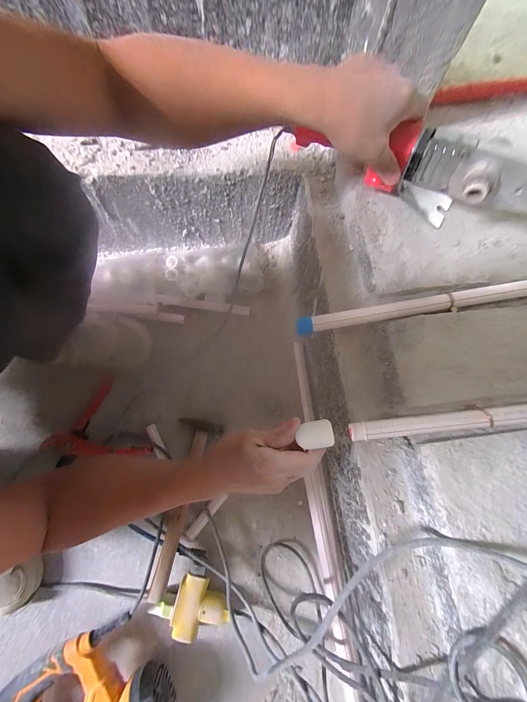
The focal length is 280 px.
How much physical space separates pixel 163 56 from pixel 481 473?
53.3 cm

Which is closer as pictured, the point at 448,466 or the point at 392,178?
the point at 448,466

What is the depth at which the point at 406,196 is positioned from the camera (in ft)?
1.233

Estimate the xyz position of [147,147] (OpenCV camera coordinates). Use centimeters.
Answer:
(-19.5, -34.5, 46.5)

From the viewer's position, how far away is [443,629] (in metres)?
0.298

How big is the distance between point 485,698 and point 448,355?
12.57 inches

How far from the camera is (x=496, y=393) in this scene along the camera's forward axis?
1.073 ft

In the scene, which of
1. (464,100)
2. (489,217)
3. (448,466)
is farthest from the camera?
(464,100)

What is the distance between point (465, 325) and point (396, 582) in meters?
0.310

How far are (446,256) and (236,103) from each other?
12.25 inches

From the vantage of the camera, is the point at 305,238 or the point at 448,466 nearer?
the point at 448,466

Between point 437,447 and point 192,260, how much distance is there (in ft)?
1.875

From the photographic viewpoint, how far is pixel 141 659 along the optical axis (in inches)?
18.85

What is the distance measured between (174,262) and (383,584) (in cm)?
64.9

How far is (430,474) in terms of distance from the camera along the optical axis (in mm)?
298

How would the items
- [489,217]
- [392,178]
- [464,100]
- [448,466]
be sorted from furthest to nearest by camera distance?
[464,100], [489,217], [392,178], [448,466]

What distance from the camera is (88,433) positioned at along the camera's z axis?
0.568 m

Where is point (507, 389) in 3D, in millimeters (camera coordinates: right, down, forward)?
(293, 46, 325)

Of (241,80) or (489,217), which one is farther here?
(489,217)

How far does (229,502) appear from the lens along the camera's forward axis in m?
0.556

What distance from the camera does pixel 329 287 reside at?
412 millimetres

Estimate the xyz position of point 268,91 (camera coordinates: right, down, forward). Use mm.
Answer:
(5, -245, 257)

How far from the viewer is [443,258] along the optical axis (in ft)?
1.187
